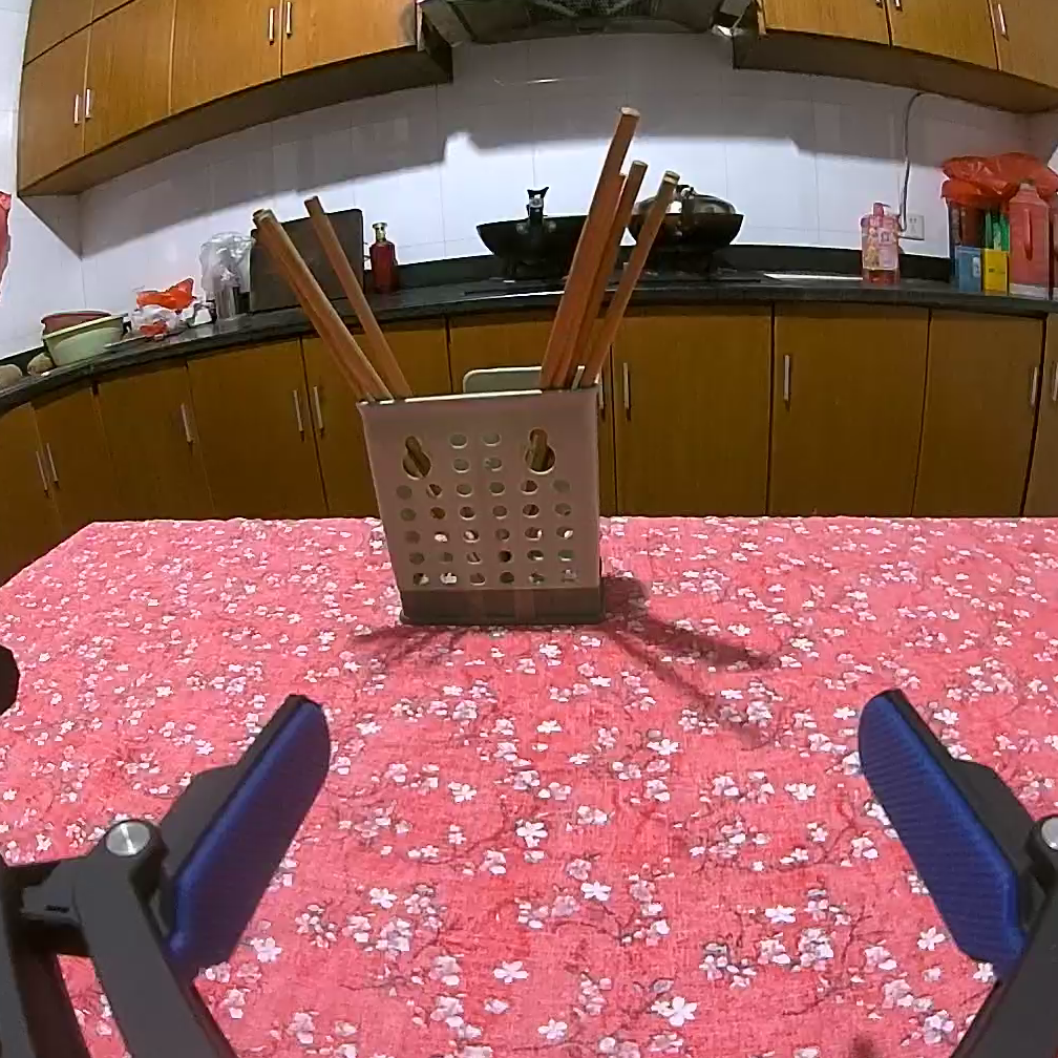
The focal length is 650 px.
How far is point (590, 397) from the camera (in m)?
0.331
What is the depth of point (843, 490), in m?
1.570
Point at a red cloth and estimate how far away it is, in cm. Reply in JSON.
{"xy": [595, 915], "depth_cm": 20.2}
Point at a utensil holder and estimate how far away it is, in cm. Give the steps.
Pixel: (490, 536)
Endpoints: (380, 513), (599, 505)
Apparent span = sqrt((599 - 380)**2 + (513 - 505)**2) = 219 px
Actual span ~ 12.8 cm
Depth = focal length * actual span / apparent span = 650 * 12.8 / 219 = 38.0 cm
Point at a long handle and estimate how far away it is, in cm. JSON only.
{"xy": [379, 347], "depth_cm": 31.4}
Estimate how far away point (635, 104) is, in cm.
169.3
